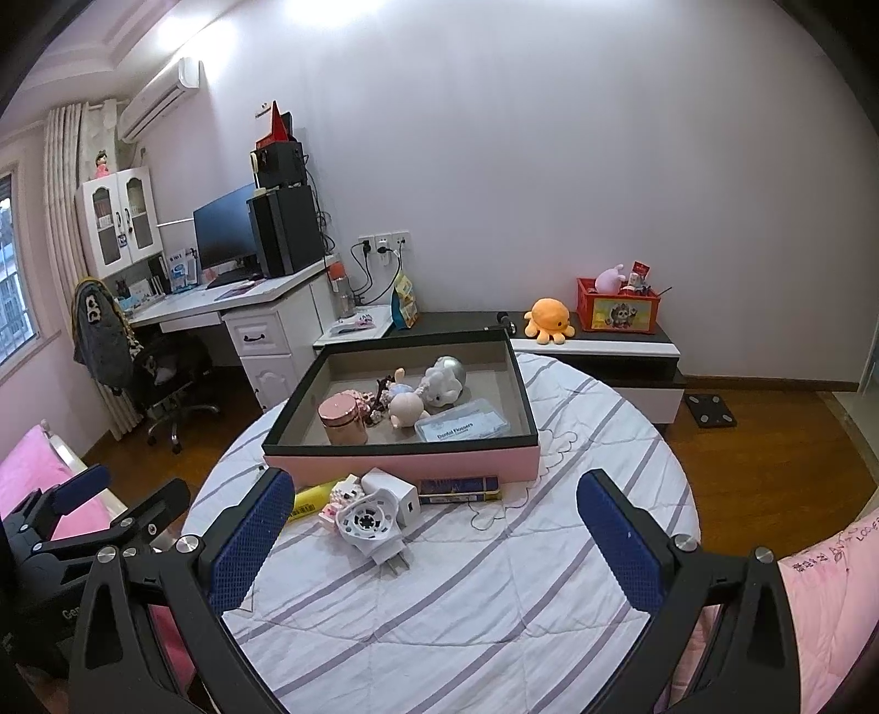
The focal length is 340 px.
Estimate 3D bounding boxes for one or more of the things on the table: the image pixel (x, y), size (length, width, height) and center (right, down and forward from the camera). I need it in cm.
- white power adapter: [369, 524]; [5.2, 5.1, 3.9]; [-5.7, 14.8, 25.5] cm
- small plush doll: [347, 491]; [5.4, 2.1, 3.9]; [-8.7, 13.9, 28.0] cm

